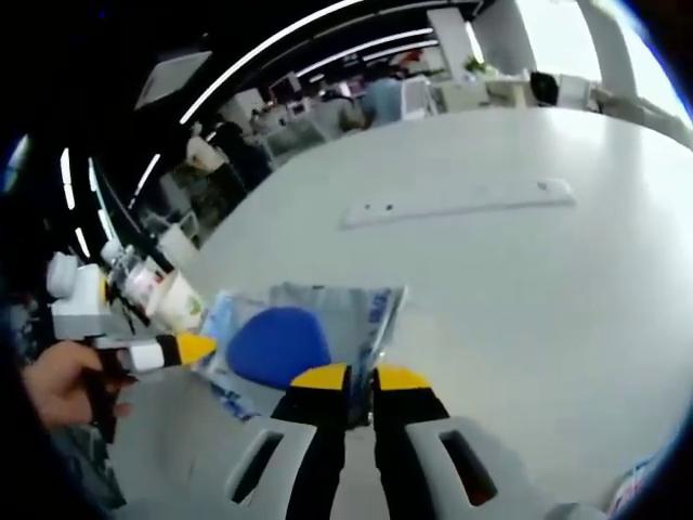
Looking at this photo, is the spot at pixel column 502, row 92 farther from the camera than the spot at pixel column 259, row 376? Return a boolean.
True

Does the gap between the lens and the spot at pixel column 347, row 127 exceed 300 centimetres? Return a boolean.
False

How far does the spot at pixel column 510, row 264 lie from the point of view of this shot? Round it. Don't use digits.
Sixteen centimetres.

